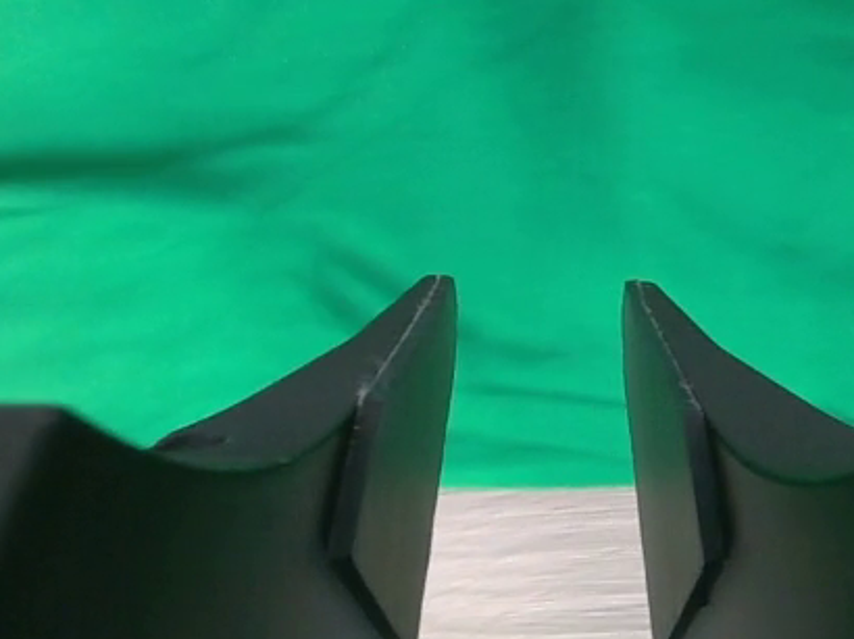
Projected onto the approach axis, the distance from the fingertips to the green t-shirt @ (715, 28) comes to 88 mm.
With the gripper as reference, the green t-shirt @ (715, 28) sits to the right.
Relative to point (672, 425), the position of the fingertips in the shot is higher.
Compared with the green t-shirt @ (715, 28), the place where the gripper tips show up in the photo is lower.
